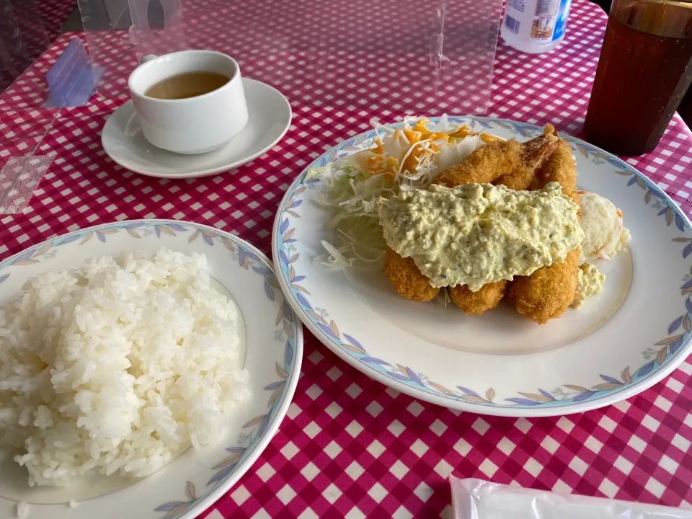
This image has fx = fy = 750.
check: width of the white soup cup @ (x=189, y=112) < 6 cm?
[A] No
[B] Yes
[A]
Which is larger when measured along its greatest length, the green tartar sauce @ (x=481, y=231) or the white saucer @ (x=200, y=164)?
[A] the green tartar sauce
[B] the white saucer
[B]
